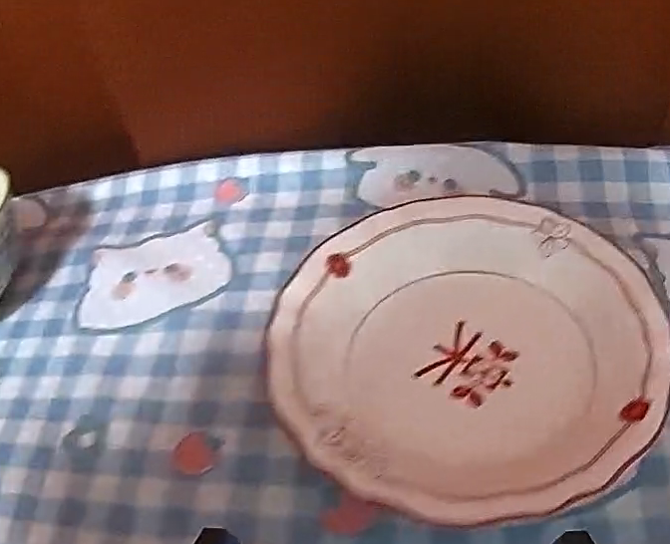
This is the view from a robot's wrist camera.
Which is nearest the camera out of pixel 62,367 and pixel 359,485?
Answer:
pixel 359,485
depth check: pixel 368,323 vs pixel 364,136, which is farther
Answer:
pixel 364,136
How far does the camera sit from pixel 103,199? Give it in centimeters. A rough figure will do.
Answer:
43
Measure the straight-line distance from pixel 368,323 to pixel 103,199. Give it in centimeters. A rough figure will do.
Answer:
25
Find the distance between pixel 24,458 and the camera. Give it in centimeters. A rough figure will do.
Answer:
28
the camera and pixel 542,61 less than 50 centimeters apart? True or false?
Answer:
True.
